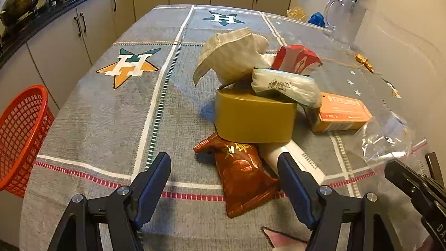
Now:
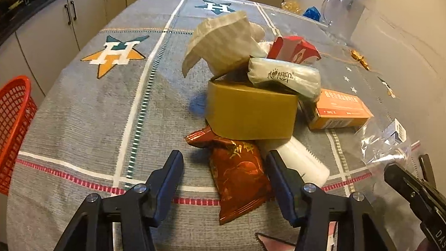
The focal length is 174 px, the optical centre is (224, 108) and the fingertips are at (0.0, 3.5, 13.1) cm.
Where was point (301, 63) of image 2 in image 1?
[303, 70]
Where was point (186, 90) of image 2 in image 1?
[197, 99]
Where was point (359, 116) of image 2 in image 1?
[360, 120]
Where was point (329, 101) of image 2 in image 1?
[332, 105]
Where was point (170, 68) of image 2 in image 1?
[182, 79]
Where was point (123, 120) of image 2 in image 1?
[140, 126]
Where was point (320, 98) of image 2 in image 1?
[322, 103]
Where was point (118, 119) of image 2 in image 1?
[135, 125]
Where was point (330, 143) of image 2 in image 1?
[333, 145]
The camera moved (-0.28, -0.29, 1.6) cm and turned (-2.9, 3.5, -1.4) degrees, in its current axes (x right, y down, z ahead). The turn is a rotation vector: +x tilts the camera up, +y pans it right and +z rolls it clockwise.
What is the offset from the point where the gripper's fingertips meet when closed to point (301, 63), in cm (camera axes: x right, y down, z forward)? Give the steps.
Same point in image 1: (303, 70)
Lens distortion: small
Corrected for the turn = (303, 70) rotated by (2.9, -3.5, 1.4) degrees = (292, 64)
Parallax in x = 292 - 301 = -9 px, too small to triangulate
Depth ~ 17.9 cm
Right of the camera ~ 8.7 cm
Down from the camera ~ -5.1 cm
From the fingertips = (right, down, depth) - fingertips = (8.7, -5.1, 17.9) - (0.0, 3.5, 13.1) = (8.7, -8.6, 4.8) cm
Is that point where the fingertips would close? no
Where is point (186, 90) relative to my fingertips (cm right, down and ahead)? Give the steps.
Same point in image 1: (197, 99)
Lens distortion: small
Corrected for the turn = (197, 99) rotated by (2.9, -3.5, 1.4) degrees = (186, 89)
Parallax in y = 89 - 90 = -1 px, too small to triangulate
Depth ~ 17.4 cm
Right of the camera = (x - centre x) * depth / focal length = (186 - 224) * 17.4 / 174 = -3.8 cm
Down from the camera = (y - centre y) * depth / focal length = (90 - 108) * 17.4 / 174 = -1.8 cm
From the fingertips = (right, down, depth) - fingertips = (-3.8, -1.8, 17.4) - (0.0, 3.5, 13.1) = (-3.8, -5.3, 4.3) cm
Is that point where the fingertips would close? no
